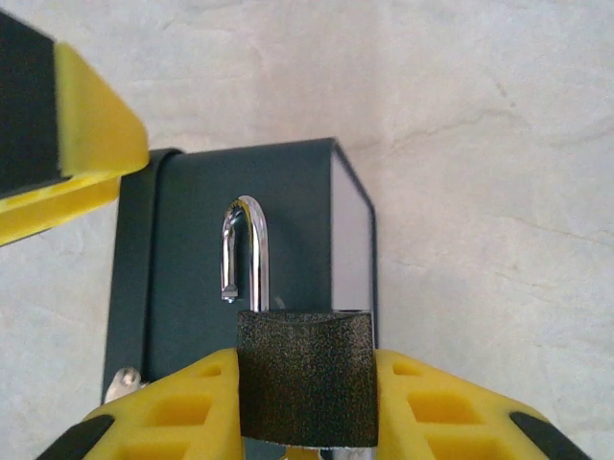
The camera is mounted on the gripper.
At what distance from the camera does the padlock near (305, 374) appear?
0.082 metres
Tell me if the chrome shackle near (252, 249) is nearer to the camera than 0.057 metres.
No
